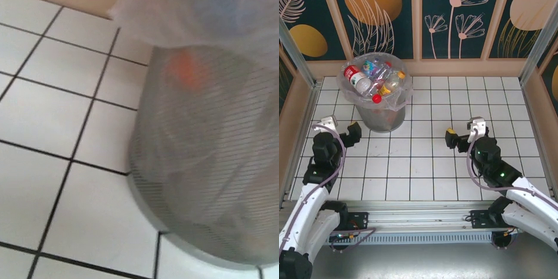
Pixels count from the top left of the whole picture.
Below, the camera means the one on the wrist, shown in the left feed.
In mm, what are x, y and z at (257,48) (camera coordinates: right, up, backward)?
(59, 45, -166)

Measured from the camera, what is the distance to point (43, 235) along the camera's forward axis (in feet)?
0.968

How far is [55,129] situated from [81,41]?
18.0 centimetres

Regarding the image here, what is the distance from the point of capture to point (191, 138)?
24.4 centimetres

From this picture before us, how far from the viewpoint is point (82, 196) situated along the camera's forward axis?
329 mm

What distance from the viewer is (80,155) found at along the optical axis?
36.0 centimetres

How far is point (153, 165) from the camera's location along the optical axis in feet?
0.971

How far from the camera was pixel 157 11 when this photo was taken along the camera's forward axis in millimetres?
211

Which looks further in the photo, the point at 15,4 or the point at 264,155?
the point at 15,4

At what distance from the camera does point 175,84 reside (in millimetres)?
238

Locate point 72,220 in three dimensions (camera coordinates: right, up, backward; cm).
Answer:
(-6.0, -7.2, -31.0)

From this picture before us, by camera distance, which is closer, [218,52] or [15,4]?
[218,52]

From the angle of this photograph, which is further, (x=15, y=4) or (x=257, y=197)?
(x=15, y=4)

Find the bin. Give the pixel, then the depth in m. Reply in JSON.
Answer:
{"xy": [227, 191], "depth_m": 0.255}

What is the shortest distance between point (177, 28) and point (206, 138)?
0.077m

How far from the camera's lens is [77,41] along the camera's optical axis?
493 mm

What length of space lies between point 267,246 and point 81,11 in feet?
1.467

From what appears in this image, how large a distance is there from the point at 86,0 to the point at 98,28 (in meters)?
0.059
